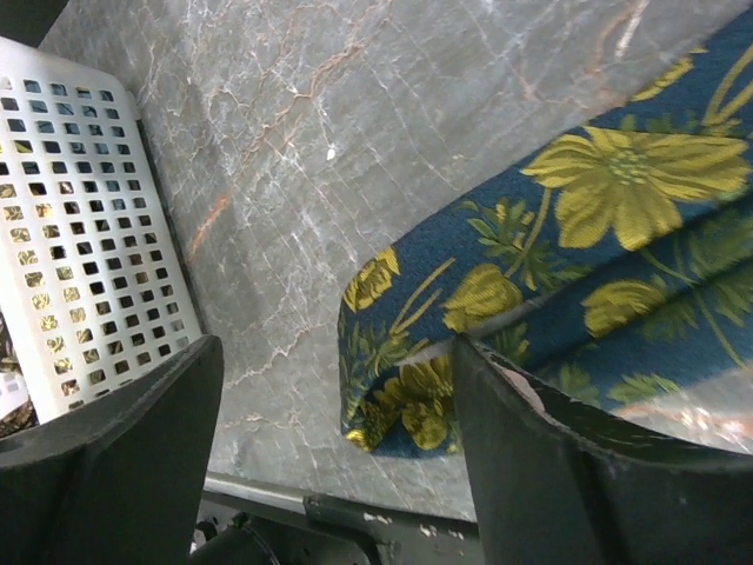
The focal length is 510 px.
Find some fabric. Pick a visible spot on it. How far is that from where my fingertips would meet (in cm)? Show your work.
Where the fingertips would meet: at (334, 347), depth ≈ 14.9 cm
Fabric: at (653, 226), depth ≈ 13.0 cm
Ahead = object depth - fingertip depth = 13.0 - 14.9 = -1.9 cm
Right of the fingertips ≈ 8.2 cm
Down from the fingertips ≈ -3.3 cm
Total distance = sqrt(ahead^2 + right^2 + down^2) = sqrt((-1.9)^2 + 8.2^2 + (-3.3)^2) = 9.0 cm
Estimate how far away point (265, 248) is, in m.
0.255
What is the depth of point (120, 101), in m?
0.291
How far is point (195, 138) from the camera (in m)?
0.272
